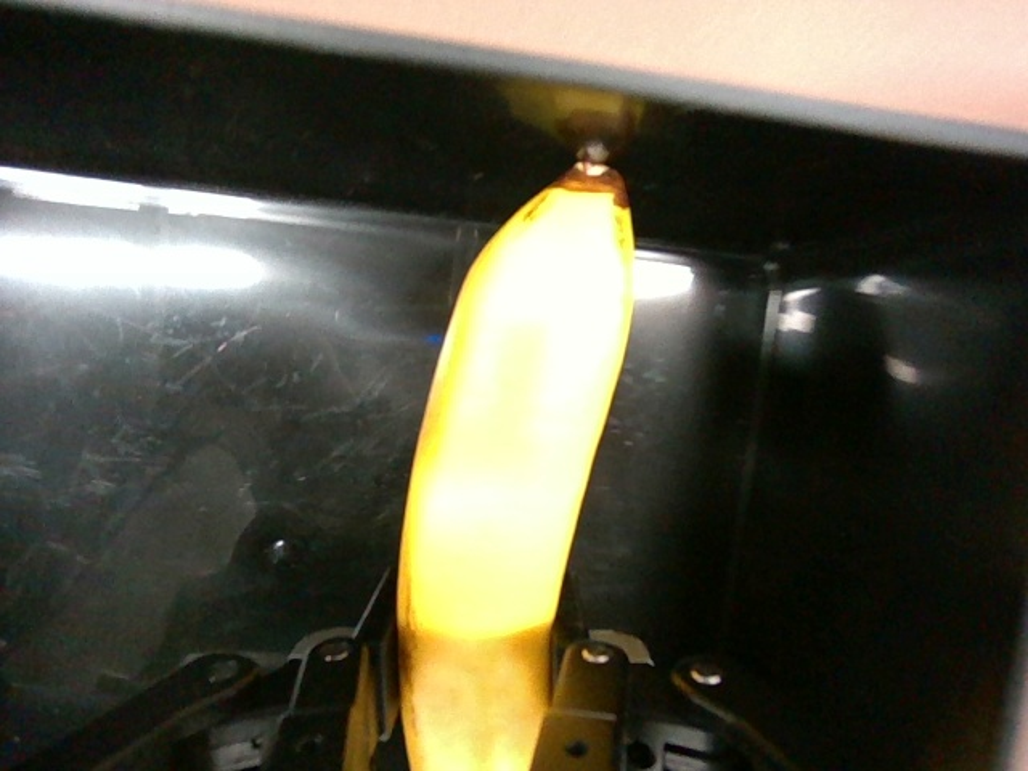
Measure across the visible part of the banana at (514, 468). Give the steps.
Actual size: about 3.3 cm
Edge pixels: (418, 448), (584, 484)
Size in pixels = sqrt((584 - 418)^2 + (484 - 448)^2) = 170 px
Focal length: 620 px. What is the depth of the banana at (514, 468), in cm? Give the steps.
Distance from the camera = focal length * actual size / size in pixels = 620 * 3.3 / 170 = 12.0 cm
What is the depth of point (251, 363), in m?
0.187
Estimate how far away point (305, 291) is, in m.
0.186
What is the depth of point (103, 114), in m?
0.135
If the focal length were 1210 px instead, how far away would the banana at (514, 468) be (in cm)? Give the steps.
Distance from the camera = focal length * actual size / size in pixels = 1210 * 3.3 / 170 = 23.5 cm
